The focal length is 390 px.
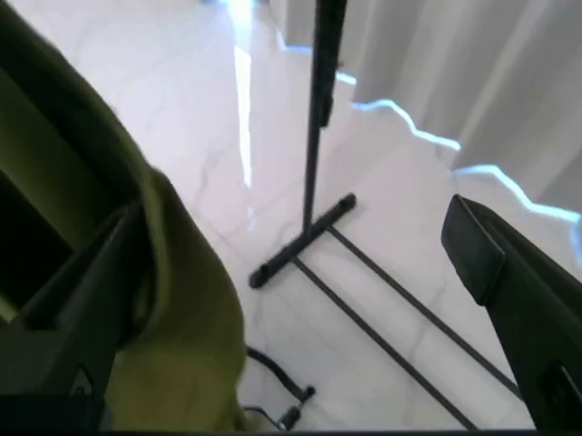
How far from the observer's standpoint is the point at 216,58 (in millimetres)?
1541

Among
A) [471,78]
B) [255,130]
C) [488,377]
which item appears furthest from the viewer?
[255,130]

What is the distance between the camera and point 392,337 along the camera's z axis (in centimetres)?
100.1

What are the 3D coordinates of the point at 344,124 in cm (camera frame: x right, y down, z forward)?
(18.3, -32.5, 136.7)

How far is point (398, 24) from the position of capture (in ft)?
3.850

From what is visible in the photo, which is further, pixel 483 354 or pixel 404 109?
pixel 404 109

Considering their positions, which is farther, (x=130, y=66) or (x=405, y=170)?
(x=130, y=66)

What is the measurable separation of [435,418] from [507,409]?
6.57 inches

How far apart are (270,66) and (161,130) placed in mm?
496

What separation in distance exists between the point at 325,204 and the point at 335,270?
221mm

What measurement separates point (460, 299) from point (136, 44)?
5.032 feet

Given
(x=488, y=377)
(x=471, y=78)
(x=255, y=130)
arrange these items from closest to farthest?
(x=488, y=377) < (x=471, y=78) < (x=255, y=130)

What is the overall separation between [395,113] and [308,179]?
667 millimetres

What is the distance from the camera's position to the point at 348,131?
1.351 metres

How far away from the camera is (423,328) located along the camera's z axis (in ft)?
3.323

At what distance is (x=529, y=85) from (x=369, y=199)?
49.7 cm

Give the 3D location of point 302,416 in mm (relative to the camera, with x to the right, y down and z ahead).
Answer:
(25, 458, 906)

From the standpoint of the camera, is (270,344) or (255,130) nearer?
(270,344)

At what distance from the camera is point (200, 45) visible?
5.184 ft

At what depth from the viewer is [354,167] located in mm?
1274

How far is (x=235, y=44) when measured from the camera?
158.1 centimetres

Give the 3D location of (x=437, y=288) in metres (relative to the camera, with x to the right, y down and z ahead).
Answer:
(0.387, 0.189, 1.068)

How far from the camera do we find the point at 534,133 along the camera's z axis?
109.6cm
